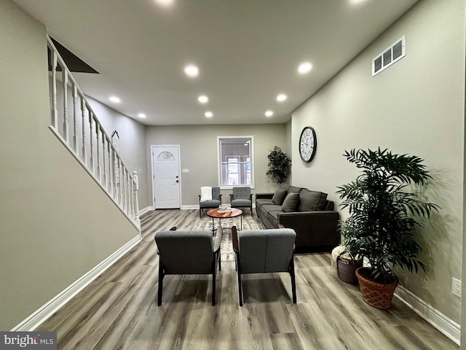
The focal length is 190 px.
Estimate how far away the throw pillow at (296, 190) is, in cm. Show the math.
Opposite edges: (288, 189), (302, 189)
Real size ~ 31.6 cm
Size in pixels = 302 - 288 = 14 px
Distance from the camera = focal length * real size / size in pixels = 190 * 31.6 / 14 = 428.9 cm
